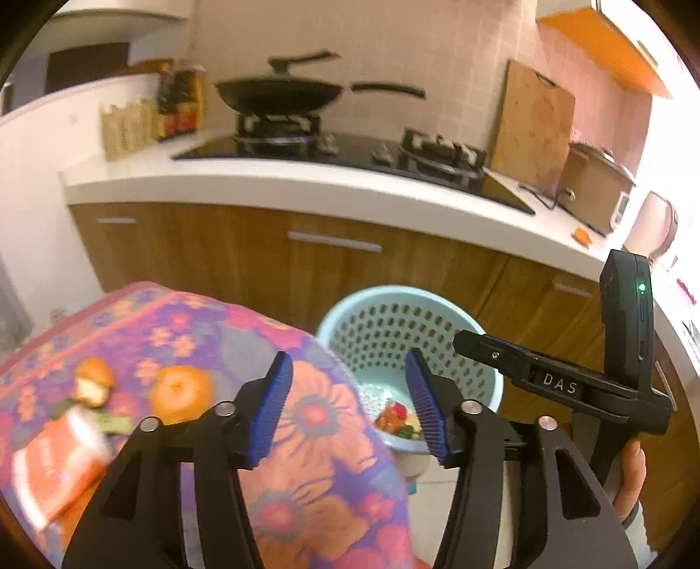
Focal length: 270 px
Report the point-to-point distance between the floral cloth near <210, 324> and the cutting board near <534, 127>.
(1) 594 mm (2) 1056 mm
2
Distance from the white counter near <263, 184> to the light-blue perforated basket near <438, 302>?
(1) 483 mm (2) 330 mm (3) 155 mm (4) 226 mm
2
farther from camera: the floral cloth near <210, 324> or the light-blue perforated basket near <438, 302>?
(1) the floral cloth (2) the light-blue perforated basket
2
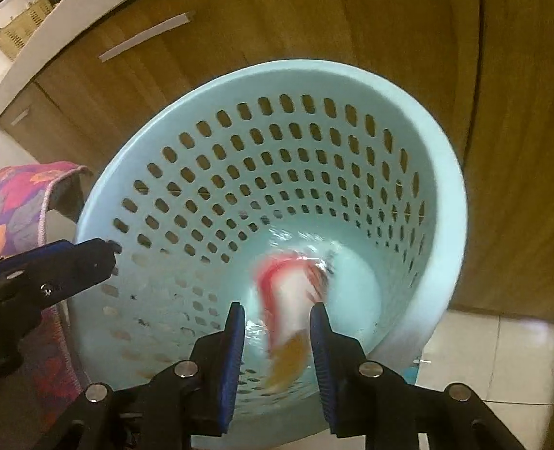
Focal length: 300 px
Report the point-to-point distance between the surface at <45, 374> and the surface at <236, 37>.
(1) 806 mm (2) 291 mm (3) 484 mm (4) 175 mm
2
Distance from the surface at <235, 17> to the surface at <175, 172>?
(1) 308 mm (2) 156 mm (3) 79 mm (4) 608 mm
2
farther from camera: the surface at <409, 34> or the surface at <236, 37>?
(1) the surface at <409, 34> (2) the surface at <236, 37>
2
